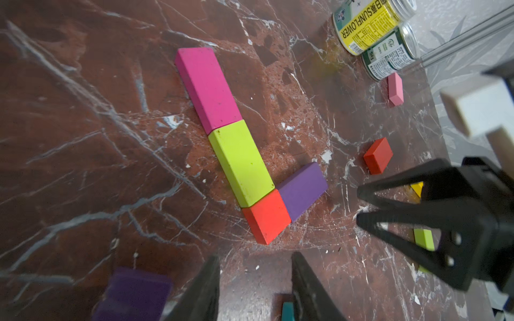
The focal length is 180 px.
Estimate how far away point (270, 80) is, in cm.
19.4
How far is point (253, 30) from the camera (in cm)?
19.7
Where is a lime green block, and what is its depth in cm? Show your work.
Pixel: (231, 139)
Opposite edges: (224, 126), (259, 199)
Span in pixels = √((259 - 224)² + (199 - 126)²) = 81 px
Actual span ≈ 5.9 cm
Depth = focal length · actual span / span in pixels = 180 · 5.9 / 81 = 13.1 cm
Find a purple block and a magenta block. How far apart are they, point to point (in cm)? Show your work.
Purple block: pixel (300, 190), depth ≈ 16.4 cm
Magenta block: pixel (197, 64), depth ≈ 13.5 cm
Difference in the image plane ≈ 12.6 cm
Depth difference = 16.4 - 13.5 = 2.9 cm
Straight-line distance = √(difference in the image plane² + depth difference²) = √(12.6² + 2.9²) = 12.9 cm
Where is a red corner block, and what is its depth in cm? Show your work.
Pixel: (266, 215)
Opposite edges: (250, 227), (286, 209)
Span in pixels = √((286 - 250)² + (227 - 209)²) = 40 px
Actual span ≈ 3.3 cm
Depth = focal length · actual span / span in pixels = 180 · 3.3 / 40 = 14.8 cm
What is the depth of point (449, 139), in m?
0.588
